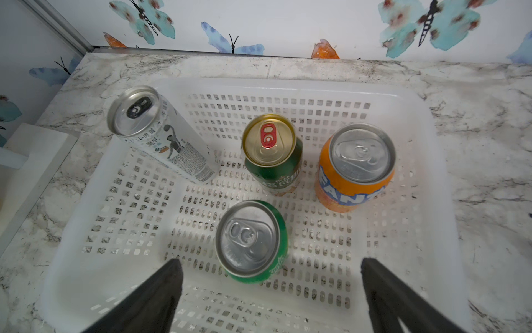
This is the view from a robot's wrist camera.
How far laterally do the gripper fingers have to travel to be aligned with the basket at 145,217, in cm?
Should be 15.9 centimeters to the left.
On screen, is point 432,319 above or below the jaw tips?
In the image, point 432,319 is below the jaw tips.
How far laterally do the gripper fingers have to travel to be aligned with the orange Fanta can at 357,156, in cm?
Should be 7.5 centimeters to the right.
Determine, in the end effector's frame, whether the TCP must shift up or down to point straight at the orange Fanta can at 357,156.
Go up.
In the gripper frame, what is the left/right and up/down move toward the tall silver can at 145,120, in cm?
Shift 11.0 centimeters to the left and 4.7 centimeters up.
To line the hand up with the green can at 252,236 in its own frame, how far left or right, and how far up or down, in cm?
The in-plane displacement from the gripper axis to the green can at 252,236 amounts to 1.3 centimeters to the left and 2.6 centimeters down.
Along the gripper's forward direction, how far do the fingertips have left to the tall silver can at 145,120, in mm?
Roughly 101 millimeters.
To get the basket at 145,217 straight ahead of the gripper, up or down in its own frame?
In gripper coordinates, pointing straight at the basket at 145,217 requires the gripper to move down.
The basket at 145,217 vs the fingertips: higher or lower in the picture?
The basket at 145,217 is higher in the picture.
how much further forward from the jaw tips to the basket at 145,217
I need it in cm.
About 12.1 centimeters, forward only.
